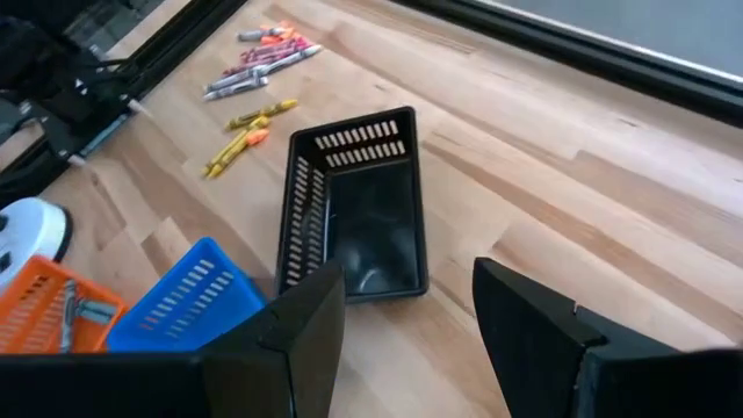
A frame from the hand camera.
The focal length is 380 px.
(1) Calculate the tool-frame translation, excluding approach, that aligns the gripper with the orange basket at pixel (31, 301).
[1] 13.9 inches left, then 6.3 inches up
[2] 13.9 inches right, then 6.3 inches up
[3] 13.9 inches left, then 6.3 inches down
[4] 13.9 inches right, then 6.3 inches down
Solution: 3
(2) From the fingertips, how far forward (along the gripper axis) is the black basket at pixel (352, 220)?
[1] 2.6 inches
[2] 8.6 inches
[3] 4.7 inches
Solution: 2
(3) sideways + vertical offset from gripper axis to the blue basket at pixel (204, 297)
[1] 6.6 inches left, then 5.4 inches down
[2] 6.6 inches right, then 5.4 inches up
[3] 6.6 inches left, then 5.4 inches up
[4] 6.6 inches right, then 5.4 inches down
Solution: 1
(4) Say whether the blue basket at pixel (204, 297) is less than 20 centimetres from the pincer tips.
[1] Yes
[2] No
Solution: 2
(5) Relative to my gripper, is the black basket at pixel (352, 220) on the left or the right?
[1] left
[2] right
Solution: 1
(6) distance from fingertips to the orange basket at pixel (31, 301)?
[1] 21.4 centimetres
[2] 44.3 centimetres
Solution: 2
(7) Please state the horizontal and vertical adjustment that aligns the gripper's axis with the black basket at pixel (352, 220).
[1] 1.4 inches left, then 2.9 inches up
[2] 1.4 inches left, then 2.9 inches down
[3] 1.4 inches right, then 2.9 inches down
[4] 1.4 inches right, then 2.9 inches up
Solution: 2
